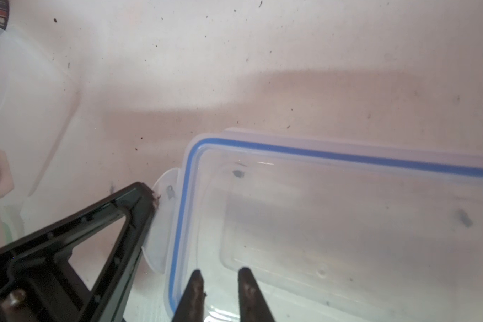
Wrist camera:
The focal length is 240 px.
**Question:** Which way must you shift to be aligned with the blue-rimmed lid: left or right?
**Answer:** right

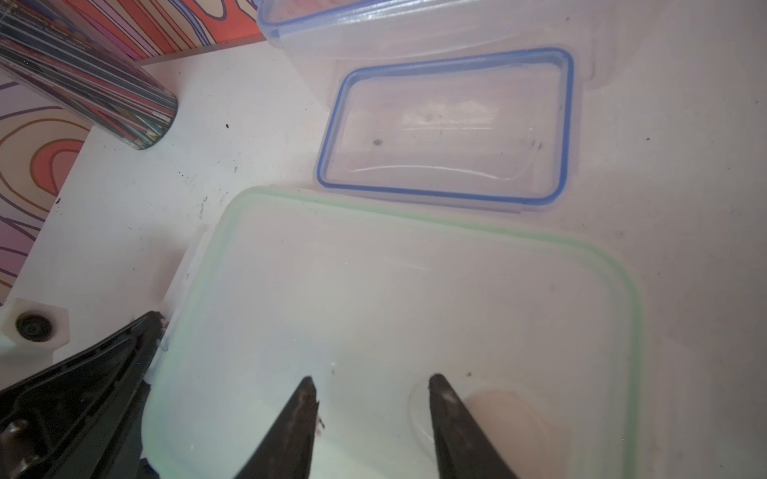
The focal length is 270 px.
**Question:** Which way must you shift to be aligned with the frosted lid located at (446, 132): left or right?
**Answer:** right

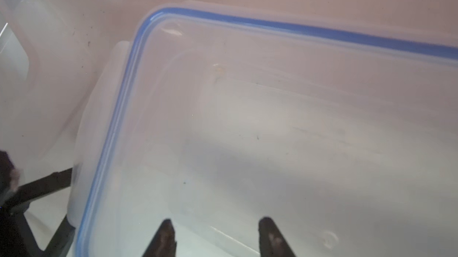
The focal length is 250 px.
**Question:** Which way must you shift to be aligned with the lid located at (402, 150): left or right?
**Answer:** right

